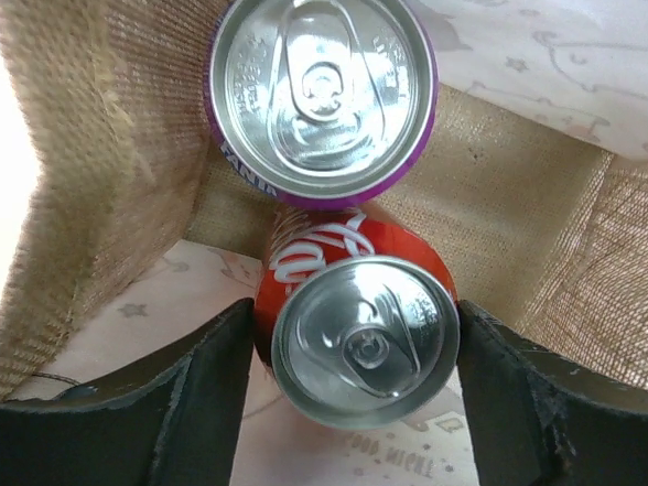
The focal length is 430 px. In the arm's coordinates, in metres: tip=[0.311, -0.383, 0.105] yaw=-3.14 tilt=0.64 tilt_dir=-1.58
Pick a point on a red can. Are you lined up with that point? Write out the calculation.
Red can: at (364, 344)
Spot straight below the gripper: (355, 311)
Gap right in the image ≈ 0.002 m
Gap up in the image ≈ 0.005 m (measured in the arm's xy plane; from this camera angle, the point appears below the landing spot)
Image right, in the arm's axes = (cos(yaw), sin(yaw)) = (cos(-3.14), sin(-3.14)) = (-1.000, -0.002)
Image up, in the arm's axes = (-sin(yaw), cos(yaw)) = (0.002, -1.000)
Move = gap right × image right + gap up × image up = 0.002 × (-1.000, -0.002) + 0.005 × (0.002, -1.000) = (-0.002, -0.005) m
Target = tip + move = (0.311, -0.383) + (-0.002, -0.005) = (0.309, -0.388) m
Distance to move = √((-0.002)² + (-0.005)²) = 0.005 m
Lined up (within 0.02 m)? 0.005 < 0.02, so yes
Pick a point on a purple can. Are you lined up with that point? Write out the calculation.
Purple can: at (322, 90)
Spot straight below the gripper: (355, 311)
Gap right in the image ≈ -0.007 m
Gap up in the image ≈ 0.067 m
Image right, in the arm's axes = (cos(yaw), sin(yaw)) = (cos(-3.14), sin(-3.14)) = (-1.000, -0.002)
Image up, in the arm's axes = (-sin(yaw), cos(yaw)) = (0.002, -1.000)
Move = gap right × image right + gap up × image up = -0.007 × (-1.000, -0.002) + 0.067 × (0.002, -1.000) = (0.007, -0.067) m
Target = tip + move = (0.311, -0.383) + (0.007, -0.067) = (0.318, -0.450) m
Distance to move = √(0.007² + (-0.067)²) = 0.067 m
Lined up (within 0.02 m)? 0.067 ≥ 0.02, so no
